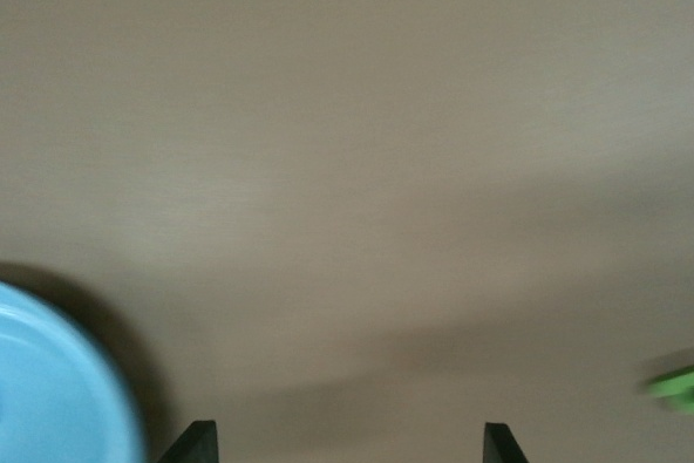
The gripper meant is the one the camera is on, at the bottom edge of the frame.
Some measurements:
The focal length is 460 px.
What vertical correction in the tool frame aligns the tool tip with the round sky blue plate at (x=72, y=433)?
down by 1.4 inches

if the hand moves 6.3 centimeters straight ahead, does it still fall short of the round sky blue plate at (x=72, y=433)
yep

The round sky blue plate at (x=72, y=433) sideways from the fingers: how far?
left by 6.5 inches

